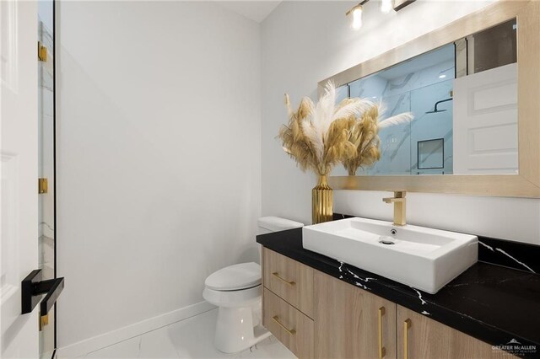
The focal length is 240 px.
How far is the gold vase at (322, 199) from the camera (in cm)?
139.1
